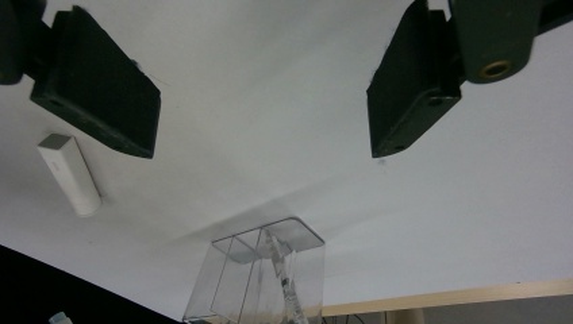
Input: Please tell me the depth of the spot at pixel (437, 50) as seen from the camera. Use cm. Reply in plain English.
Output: Maybe 6.3 centimetres.
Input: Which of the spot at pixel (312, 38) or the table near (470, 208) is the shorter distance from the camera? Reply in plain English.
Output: Going with the spot at pixel (312, 38).
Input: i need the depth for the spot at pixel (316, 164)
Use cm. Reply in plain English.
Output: It's about 23.1 centimetres away.
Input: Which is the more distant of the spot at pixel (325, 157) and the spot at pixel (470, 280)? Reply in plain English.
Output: It's the spot at pixel (470, 280).
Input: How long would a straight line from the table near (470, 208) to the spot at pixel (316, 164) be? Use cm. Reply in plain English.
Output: Approximately 13.5 centimetres.
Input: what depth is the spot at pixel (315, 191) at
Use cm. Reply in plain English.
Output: That's 25.4 centimetres.
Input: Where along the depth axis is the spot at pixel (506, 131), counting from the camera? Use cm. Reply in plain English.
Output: The camera is 18.6 centimetres from the spot at pixel (506, 131).
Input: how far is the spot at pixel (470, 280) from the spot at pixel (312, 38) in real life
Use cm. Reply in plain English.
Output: 32.4 centimetres
